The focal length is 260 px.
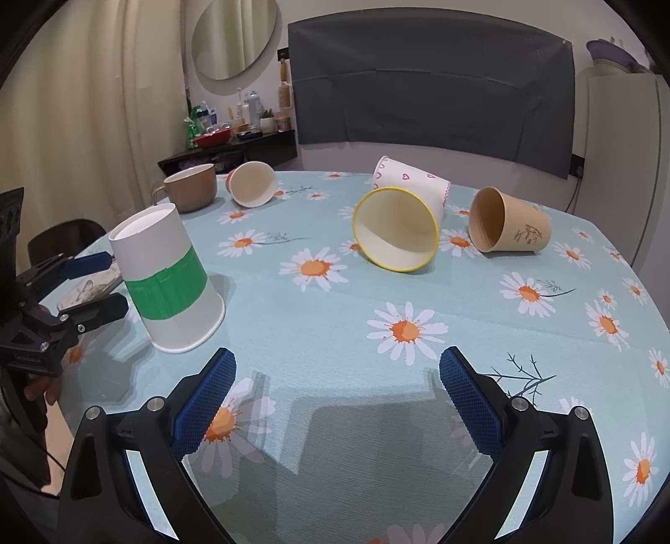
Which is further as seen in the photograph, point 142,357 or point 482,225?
point 482,225

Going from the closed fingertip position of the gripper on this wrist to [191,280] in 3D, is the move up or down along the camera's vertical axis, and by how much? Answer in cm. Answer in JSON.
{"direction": "up", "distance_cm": 3.5}

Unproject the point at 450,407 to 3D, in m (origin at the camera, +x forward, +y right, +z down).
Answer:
(0.120, 0.065, 0.072)

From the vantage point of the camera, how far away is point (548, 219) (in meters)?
0.213

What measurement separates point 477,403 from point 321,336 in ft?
0.380

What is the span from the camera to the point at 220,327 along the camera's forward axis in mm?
179

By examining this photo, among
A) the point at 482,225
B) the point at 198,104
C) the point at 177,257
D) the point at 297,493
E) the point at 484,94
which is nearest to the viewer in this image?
the point at 297,493

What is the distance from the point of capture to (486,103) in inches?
25.23

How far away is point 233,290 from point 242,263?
4.4 centimetres

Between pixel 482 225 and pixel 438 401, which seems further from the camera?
pixel 482 225

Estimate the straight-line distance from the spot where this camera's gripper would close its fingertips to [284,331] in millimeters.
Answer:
58

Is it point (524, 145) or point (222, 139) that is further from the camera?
point (222, 139)

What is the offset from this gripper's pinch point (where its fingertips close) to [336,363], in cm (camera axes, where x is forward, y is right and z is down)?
(2.3, 0.0, 1.6)

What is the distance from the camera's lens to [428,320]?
0.574 ft

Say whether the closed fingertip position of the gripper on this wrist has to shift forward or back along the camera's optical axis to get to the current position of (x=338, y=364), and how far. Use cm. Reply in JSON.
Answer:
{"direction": "forward", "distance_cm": 2.2}

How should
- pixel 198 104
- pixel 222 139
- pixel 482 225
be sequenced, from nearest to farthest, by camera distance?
pixel 482 225 → pixel 222 139 → pixel 198 104

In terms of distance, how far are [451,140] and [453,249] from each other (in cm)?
78.3

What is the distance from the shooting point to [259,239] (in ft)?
0.948

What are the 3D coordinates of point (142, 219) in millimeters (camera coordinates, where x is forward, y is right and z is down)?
(137, -132, -41)

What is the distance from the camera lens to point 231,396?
0.133m

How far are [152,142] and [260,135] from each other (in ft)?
1.995

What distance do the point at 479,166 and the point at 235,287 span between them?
96.2 centimetres

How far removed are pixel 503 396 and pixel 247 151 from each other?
97.4cm

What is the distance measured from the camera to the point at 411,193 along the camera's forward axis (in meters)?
0.185

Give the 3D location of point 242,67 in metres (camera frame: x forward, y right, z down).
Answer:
(0.867, -0.444, -1.019)

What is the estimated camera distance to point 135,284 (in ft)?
0.419

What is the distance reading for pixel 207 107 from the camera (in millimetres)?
1016
